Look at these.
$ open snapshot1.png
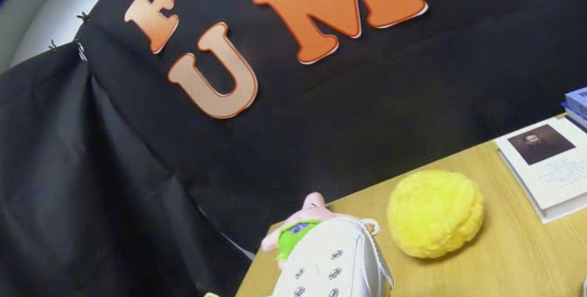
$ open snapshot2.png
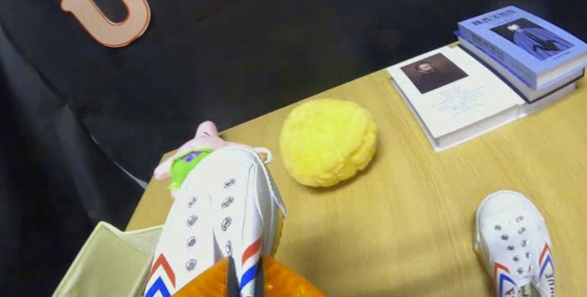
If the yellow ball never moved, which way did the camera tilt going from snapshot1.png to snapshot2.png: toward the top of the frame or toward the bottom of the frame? Toward the bottom of the frame.
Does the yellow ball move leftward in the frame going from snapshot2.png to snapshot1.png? No.
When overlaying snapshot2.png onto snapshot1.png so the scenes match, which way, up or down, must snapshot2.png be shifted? Down.
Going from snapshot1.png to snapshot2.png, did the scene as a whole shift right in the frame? No.
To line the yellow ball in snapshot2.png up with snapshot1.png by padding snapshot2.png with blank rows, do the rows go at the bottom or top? Top.
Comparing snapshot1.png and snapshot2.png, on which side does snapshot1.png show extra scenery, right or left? Left.
